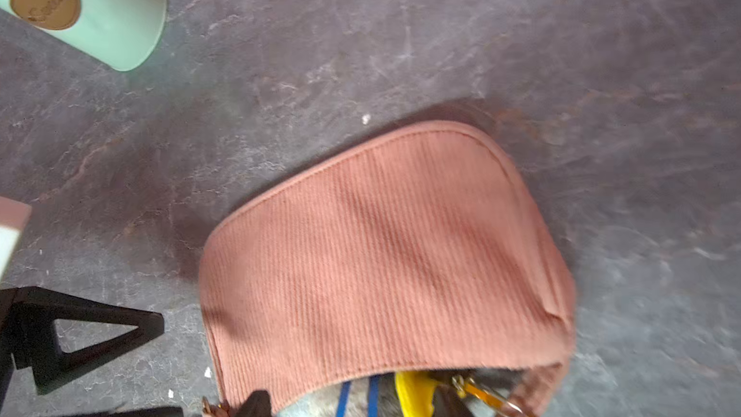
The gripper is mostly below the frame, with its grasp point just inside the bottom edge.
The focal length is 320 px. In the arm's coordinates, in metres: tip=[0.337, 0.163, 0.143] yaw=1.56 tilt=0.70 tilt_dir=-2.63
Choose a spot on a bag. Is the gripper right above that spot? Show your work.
Bag: pixel (382, 261)
Going straight down, the gripper lands at: (415, 343)
Offset right in the image ≈ -0.021 m
Offset up in the image ≈ 0.043 m
Image right, in the arm's axes = (cos(yaw), sin(yaw)) = (cos(1.56), sin(1.56)) = (0.011, 1.000)
Image up, in the arm's axes = (-sin(yaw), cos(yaw)) = (-1.000, 0.011)
Move = offset right × image right + offset up × image up = -0.021 × (0.011, 1.000) + 0.043 × (-1.000, 0.011) = (-0.043, -0.021) m
Target = tip + move = (0.337, 0.163) + (-0.043, -0.021) = (0.294, 0.142) m
Length of the move = √((-0.043)² + (-0.021)²) = 0.048 m
Lined up (within 0.02 m)? 0.048 ≥ 0.02, so no
